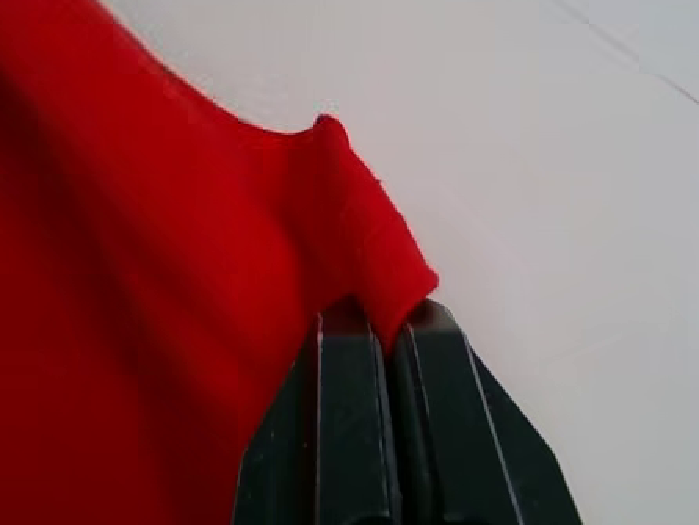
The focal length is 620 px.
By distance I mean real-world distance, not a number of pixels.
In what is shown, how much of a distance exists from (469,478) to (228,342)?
4.9 centimetres

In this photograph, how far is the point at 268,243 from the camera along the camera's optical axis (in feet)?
0.341

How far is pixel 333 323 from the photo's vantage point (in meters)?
0.075

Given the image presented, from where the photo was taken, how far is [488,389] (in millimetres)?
69

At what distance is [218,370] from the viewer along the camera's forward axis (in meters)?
0.095

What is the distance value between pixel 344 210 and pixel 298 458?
40 mm

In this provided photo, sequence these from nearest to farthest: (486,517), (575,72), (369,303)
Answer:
(486,517), (369,303), (575,72)

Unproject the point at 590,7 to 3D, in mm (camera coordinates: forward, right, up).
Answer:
(245, 97, 103)

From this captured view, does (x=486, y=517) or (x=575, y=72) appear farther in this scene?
(x=575, y=72)

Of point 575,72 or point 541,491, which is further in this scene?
point 575,72

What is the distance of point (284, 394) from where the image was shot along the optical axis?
69 millimetres

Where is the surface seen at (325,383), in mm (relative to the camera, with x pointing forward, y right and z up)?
(67, -3, -13)

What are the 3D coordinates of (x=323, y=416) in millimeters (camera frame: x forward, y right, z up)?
(64, -3, -16)

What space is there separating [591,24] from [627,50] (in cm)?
1.8

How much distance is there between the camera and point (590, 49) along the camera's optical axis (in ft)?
0.766

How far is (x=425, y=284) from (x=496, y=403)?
0.062ft

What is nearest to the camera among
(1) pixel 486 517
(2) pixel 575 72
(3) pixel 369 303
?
(1) pixel 486 517

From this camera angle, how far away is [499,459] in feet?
0.203

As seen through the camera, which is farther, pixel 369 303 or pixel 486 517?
pixel 369 303

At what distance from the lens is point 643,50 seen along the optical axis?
0.238 m

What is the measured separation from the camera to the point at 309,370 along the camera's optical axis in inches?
2.76
